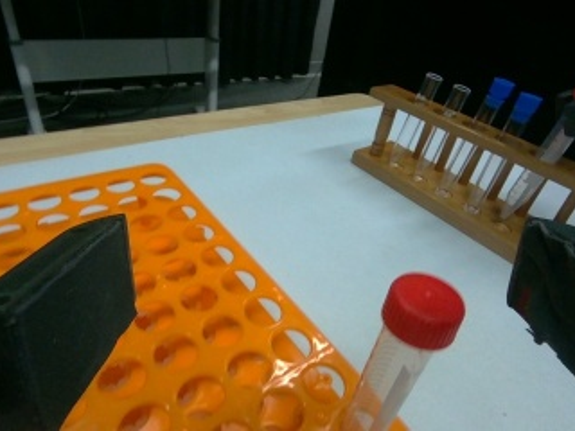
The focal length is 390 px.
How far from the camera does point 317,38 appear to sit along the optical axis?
268.2 cm

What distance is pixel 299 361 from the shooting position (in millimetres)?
169

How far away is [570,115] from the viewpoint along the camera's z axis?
264mm

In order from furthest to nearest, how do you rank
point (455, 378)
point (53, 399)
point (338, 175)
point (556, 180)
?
point (338, 175)
point (556, 180)
point (455, 378)
point (53, 399)

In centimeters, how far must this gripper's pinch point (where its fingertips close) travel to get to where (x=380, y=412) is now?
6.4

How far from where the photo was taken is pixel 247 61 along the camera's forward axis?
7.829 ft

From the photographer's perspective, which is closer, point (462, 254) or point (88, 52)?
point (462, 254)

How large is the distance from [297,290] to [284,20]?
245.7 centimetres

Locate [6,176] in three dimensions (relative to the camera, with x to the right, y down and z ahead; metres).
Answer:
(-0.238, -0.033, 0.326)

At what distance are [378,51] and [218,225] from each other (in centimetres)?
128.3

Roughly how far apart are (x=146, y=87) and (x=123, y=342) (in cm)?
224.0

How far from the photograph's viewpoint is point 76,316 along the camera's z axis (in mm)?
68

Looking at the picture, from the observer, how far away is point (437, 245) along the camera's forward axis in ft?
1.097

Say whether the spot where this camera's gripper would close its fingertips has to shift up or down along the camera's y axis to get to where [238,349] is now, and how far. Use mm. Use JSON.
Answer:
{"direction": "down", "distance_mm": 50}

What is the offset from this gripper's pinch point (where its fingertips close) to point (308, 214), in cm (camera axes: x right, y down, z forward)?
(1.0, -0.8, 23.1)

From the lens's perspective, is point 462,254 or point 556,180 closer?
point 556,180

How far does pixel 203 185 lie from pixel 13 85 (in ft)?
6.510

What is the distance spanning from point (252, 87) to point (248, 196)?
7.301 ft

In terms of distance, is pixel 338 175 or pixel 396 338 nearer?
pixel 396 338

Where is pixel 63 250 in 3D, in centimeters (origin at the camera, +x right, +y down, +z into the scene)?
(-4.0, 0.6, 6.9)

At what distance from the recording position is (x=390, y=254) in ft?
1.038

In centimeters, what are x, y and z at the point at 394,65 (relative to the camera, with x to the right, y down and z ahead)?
(35.3, -49.7, 129.1)

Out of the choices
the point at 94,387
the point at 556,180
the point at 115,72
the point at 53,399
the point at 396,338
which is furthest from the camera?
the point at 115,72

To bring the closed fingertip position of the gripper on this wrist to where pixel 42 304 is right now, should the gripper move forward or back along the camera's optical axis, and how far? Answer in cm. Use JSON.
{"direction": "back", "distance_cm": 5.5}

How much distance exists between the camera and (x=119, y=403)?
0.470 ft

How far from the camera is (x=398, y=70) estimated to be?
4.203 ft

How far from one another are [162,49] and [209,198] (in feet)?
5.021
